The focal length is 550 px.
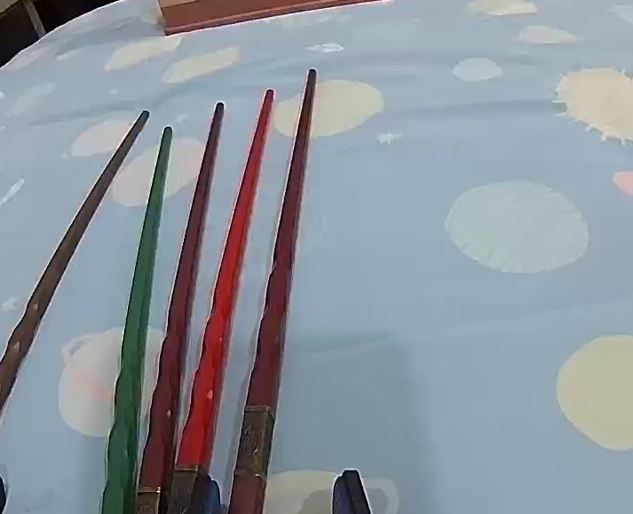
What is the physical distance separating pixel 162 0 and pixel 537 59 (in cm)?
28.4

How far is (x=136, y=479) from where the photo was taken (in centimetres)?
13.4

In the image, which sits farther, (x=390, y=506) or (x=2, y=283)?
(x=2, y=283)

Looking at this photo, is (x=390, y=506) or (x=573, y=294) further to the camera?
(x=573, y=294)

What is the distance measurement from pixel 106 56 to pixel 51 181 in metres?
0.18

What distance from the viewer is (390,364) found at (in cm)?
14.9

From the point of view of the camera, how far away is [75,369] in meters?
0.17

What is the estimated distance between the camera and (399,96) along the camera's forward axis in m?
0.25

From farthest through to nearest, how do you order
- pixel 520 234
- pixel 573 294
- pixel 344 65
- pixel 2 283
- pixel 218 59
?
1. pixel 218 59
2. pixel 344 65
3. pixel 2 283
4. pixel 520 234
5. pixel 573 294

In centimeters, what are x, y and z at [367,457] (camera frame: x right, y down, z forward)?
(1.3, 4.9, 12.9)

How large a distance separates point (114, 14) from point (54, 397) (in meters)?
0.49

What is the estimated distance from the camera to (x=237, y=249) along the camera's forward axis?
191 millimetres

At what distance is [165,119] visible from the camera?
0.28m

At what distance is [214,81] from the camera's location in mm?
307

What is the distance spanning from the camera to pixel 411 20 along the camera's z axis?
0.33 m

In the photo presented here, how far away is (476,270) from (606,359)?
0.05 metres

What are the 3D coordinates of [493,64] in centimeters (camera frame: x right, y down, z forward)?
(9.2, -10.4, 26.8)

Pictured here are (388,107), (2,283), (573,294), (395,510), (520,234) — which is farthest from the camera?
(388,107)

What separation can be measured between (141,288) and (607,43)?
289 mm

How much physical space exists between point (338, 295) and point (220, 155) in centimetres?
10.5

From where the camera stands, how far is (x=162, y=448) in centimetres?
13.7

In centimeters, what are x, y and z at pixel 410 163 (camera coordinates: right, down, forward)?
(3.7, -3.7, 21.3)
